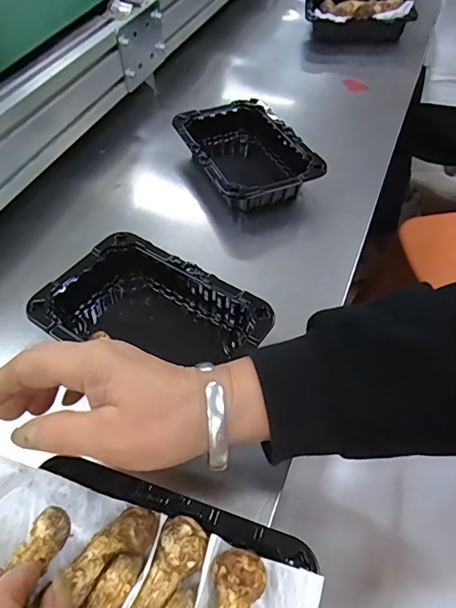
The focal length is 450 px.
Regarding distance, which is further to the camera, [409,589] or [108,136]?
[108,136]

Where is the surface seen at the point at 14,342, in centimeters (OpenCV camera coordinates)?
(-19.5, 3.6, 41.1)

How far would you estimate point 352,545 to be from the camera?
0.344 m

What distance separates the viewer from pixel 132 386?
0.774ft

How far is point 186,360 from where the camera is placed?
0.404 m

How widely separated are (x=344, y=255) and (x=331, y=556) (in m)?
0.287

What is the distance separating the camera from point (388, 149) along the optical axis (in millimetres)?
554

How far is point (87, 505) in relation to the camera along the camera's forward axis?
283mm

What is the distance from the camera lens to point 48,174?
571 millimetres

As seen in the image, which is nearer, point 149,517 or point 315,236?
point 149,517

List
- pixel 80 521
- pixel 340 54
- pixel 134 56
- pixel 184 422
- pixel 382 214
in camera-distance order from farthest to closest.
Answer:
1. pixel 382 214
2. pixel 340 54
3. pixel 134 56
4. pixel 80 521
5. pixel 184 422

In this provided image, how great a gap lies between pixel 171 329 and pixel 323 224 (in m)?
0.223

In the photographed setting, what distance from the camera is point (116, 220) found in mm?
518

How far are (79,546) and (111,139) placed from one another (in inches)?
19.89

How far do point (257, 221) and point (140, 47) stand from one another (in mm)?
305

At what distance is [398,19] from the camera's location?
0.744 metres

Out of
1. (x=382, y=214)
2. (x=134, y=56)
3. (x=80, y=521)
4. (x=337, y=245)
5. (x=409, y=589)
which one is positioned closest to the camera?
(x=80, y=521)

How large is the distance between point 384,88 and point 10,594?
752 millimetres

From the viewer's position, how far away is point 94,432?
22.9 cm

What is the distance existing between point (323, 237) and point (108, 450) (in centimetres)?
35.8

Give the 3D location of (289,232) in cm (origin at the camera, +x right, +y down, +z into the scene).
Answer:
(6.9, -8.1, 50.9)

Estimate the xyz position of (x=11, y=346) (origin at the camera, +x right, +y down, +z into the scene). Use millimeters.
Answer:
(-197, 38, 409)

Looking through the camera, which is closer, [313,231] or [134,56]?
[313,231]
